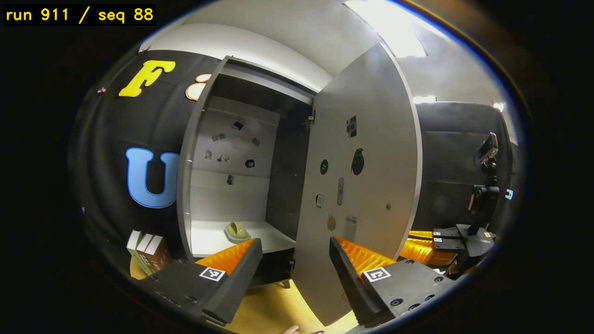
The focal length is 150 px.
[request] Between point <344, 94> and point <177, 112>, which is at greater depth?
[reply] Point <177, 112>
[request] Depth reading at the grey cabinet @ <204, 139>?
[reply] Around 0.517m
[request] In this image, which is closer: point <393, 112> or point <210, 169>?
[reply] Point <393, 112>
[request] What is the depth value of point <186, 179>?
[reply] Around 0.308m
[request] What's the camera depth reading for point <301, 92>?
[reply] Around 0.475m
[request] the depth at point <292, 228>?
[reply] Around 0.486m
